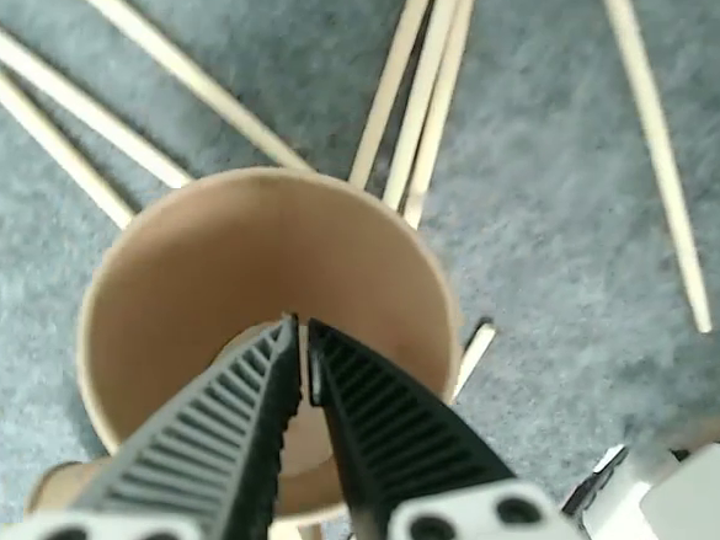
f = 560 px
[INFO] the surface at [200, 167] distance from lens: 7.8 in
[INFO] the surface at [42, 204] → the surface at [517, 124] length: 7.0 in
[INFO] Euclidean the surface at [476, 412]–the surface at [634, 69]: 6.0 in
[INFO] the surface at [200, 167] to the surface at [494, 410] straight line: 6.5 in
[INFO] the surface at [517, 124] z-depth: 7.5 in
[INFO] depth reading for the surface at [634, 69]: 7.3 in
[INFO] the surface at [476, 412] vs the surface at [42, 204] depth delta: 1.8 in
